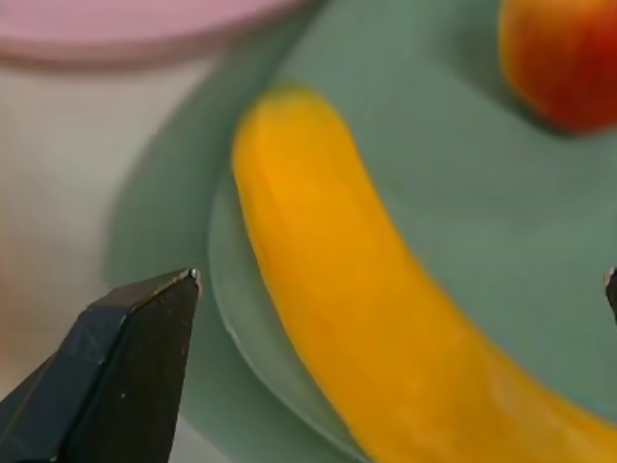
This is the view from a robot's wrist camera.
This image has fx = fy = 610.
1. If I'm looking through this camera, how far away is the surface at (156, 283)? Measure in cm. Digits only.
9.4
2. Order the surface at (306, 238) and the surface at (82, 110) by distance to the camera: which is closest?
surface at (306, 238)
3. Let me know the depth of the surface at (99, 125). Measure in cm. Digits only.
18.7
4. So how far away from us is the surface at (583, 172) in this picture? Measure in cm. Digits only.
19.3
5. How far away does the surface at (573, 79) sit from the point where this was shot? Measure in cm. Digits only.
17.0
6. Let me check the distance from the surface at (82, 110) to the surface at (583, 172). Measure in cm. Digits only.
15.8
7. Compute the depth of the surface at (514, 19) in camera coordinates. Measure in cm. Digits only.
17.5
